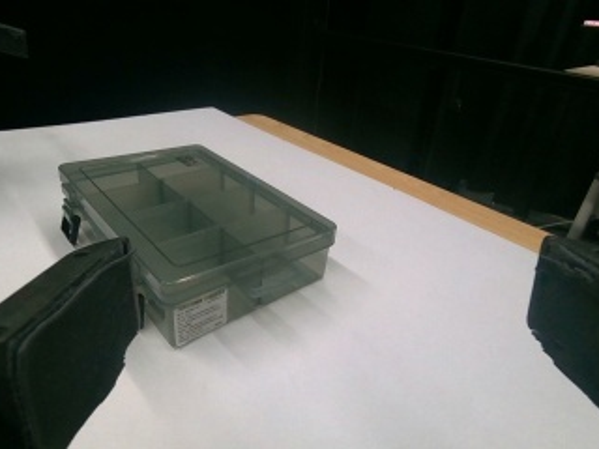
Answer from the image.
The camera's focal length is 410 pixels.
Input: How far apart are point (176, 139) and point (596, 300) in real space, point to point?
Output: 55.2 cm
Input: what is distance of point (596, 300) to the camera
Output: 7.2 cm
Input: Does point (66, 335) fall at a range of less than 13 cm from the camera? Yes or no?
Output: Yes
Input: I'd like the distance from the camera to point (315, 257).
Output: 29.2 cm
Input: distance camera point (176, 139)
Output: 56.0 cm
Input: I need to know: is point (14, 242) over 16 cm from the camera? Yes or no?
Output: Yes
